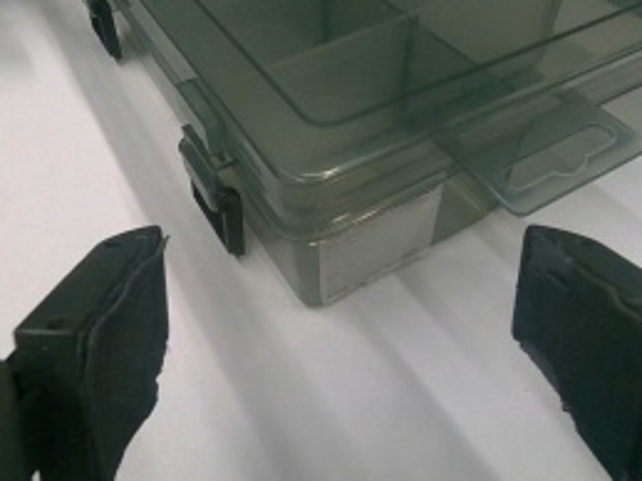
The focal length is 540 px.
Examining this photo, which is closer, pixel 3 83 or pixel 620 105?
pixel 620 105

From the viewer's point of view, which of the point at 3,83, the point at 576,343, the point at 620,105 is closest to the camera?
the point at 576,343

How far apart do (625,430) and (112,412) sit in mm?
68

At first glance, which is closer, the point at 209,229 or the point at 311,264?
the point at 311,264

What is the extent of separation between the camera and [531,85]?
0.402 ft

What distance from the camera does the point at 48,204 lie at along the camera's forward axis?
166 millimetres

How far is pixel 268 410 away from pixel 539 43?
10.9cm

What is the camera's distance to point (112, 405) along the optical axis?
7.1 cm

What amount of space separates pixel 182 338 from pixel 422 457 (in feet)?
0.209

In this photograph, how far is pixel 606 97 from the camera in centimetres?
13.8

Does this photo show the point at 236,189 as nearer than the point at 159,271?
No

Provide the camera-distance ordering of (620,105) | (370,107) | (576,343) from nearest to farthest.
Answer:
(576,343)
(370,107)
(620,105)

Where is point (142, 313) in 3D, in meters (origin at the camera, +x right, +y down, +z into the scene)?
(-0.028, 0.011, 0.082)

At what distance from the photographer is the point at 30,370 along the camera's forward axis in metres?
0.064

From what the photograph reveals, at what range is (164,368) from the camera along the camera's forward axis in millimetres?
130

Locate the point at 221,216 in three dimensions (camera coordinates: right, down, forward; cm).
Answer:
(-2.6, -0.6, 13.8)

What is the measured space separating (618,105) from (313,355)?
107 mm

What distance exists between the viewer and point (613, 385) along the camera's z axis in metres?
0.075

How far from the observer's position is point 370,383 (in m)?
0.128

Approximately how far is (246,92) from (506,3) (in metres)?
0.086

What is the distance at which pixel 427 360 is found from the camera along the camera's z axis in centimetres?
13.2

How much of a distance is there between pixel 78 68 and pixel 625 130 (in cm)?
19.7

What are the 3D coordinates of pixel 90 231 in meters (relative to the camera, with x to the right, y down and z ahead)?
(-0.070, -0.003, 0.159)
